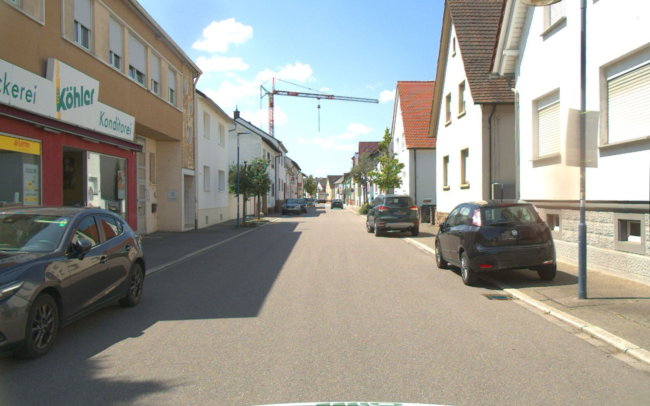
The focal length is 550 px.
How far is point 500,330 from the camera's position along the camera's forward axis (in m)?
6.55

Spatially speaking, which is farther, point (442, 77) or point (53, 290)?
point (442, 77)

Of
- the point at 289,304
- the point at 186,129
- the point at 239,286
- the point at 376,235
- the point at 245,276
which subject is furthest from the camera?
the point at 186,129

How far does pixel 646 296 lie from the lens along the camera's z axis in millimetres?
8197

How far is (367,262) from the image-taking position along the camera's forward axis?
1346cm

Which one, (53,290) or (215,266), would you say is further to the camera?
(215,266)

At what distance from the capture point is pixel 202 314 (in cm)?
743

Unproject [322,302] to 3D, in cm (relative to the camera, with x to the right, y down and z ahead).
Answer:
(-11, 146, 812)

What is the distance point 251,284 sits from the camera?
10034mm

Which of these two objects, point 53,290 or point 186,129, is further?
point 186,129

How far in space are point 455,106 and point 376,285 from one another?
15597mm

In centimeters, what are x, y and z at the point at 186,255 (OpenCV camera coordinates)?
(-412, 152, 1561)

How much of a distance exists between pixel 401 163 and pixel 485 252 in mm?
27260

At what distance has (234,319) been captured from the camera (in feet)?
23.2

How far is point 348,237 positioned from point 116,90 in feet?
32.8

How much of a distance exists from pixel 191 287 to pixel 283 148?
57.0 metres

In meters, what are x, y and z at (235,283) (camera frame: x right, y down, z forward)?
(-1.79, 1.50, 10.25)

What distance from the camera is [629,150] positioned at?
9.65 m

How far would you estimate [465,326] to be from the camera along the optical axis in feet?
21.9

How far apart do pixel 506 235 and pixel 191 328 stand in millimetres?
5877

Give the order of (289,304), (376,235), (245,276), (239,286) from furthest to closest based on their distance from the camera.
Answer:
(376,235), (245,276), (239,286), (289,304)

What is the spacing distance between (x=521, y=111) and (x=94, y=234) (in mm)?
11820

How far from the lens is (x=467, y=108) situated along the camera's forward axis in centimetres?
2148
